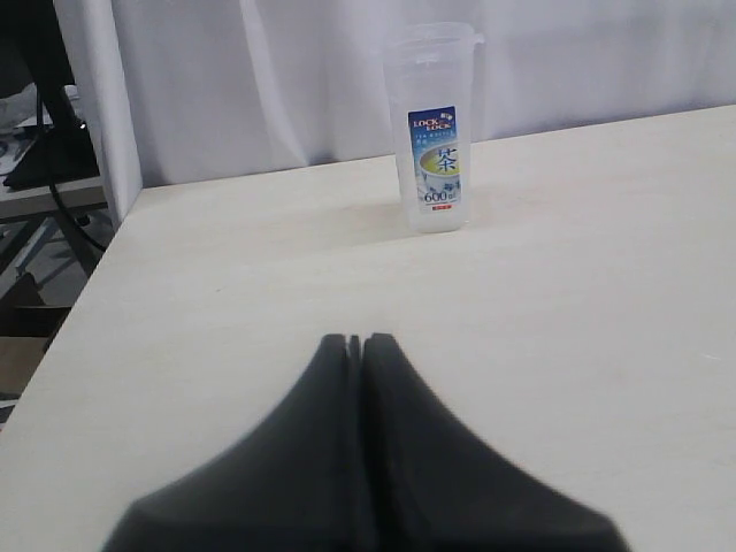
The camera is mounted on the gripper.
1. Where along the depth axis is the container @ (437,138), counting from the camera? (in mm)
It's roughly 471 millimetres from the lens.
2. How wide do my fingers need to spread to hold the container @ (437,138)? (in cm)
6.7 centimetres wide.
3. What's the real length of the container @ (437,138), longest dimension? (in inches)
I'd put the container @ (437,138) at 7.2 inches.
